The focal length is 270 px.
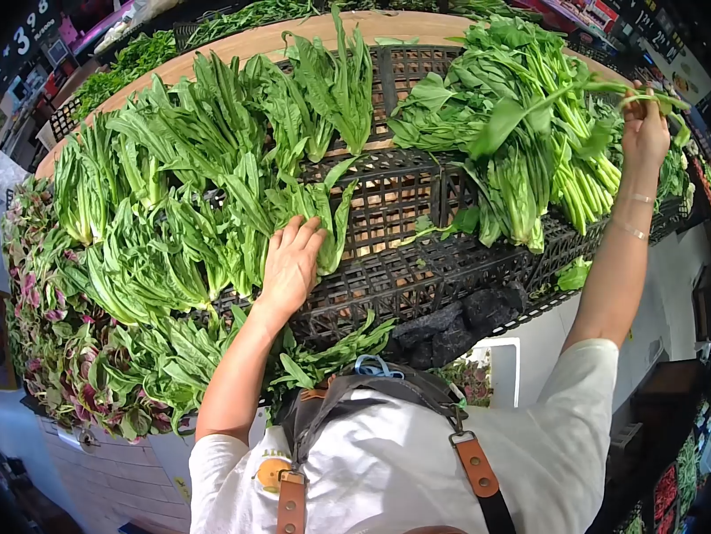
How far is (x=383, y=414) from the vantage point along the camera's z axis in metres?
0.239

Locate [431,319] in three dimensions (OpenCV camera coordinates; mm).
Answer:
(137, 95, 471)

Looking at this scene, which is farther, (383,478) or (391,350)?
(391,350)

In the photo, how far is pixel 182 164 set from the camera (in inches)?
13.57

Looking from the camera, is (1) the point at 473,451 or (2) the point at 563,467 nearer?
(2) the point at 563,467

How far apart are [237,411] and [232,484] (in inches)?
4.55

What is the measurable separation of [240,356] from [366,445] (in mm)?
189

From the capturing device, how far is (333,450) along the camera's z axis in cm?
21.4

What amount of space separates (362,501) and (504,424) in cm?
15.5

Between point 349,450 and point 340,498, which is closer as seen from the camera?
point 340,498

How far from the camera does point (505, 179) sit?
0.363m

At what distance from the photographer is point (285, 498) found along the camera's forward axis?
0.510 ft

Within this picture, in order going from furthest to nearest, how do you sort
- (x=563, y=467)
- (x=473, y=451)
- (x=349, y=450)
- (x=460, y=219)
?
(x=460, y=219), (x=349, y=450), (x=473, y=451), (x=563, y=467)

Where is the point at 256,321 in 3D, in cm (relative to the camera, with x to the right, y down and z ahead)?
(-12.7, 6.9, 32.9)

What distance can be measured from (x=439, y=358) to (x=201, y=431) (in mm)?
398

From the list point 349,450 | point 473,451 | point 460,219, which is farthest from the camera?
point 460,219

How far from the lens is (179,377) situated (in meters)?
0.332

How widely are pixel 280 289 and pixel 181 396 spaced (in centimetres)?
26.8

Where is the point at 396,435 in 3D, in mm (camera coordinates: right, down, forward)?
(38, 156, 216)

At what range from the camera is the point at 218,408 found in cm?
27.6

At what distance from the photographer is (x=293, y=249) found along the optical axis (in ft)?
1.177

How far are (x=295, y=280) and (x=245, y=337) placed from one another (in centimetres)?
10.0

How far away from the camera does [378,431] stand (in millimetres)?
224
